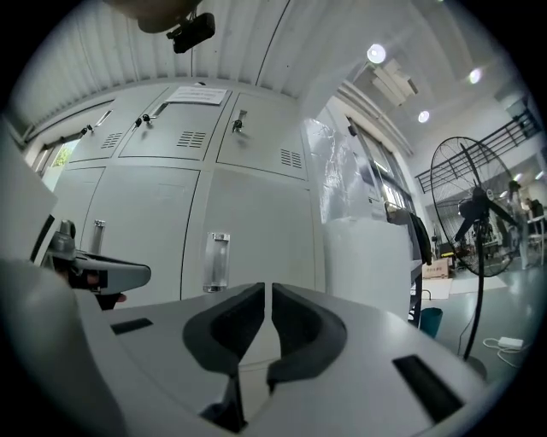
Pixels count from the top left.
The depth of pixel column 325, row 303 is 7 cm.
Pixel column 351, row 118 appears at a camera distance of 261 cm.
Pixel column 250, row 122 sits 36 cm from the camera.
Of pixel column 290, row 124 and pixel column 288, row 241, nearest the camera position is pixel column 288, row 241.
